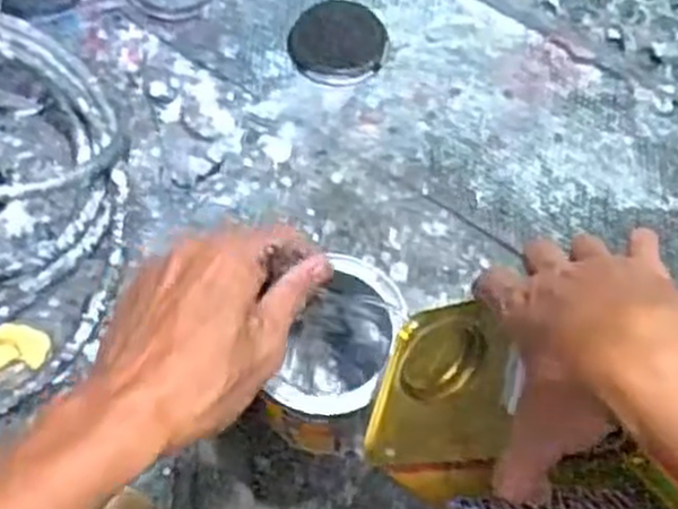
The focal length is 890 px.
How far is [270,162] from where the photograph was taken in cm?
79.1

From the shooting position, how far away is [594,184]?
2.559ft

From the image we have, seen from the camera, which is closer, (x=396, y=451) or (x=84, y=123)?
(x=396, y=451)

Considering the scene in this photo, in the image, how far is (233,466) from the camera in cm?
65.9

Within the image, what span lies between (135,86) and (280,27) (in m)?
0.148

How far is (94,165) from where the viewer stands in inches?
29.34

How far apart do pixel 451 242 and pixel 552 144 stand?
0.457ft

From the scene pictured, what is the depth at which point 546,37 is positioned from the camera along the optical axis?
836mm

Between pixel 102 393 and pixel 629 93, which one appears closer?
pixel 102 393

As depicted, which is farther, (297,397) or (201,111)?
(201,111)

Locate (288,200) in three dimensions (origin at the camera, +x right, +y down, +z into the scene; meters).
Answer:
(-0.044, -0.047, 0.778)

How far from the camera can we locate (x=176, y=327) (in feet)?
1.252

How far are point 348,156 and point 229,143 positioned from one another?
10.7 centimetres

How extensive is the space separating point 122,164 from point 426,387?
39.4cm

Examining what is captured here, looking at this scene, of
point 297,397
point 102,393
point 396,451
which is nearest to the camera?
point 102,393

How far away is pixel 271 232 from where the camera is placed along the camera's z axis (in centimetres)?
43.3

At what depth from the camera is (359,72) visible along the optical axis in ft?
2.695

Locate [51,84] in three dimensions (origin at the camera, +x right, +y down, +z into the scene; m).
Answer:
(-0.251, -0.148, 0.777)

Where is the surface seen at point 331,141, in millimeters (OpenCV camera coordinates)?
(-7, -101, 795)

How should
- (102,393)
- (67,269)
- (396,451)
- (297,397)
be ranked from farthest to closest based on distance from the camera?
(67,269) > (297,397) > (396,451) > (102,393)

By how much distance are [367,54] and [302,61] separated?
0.062 m

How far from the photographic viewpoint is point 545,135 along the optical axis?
0.799 meters
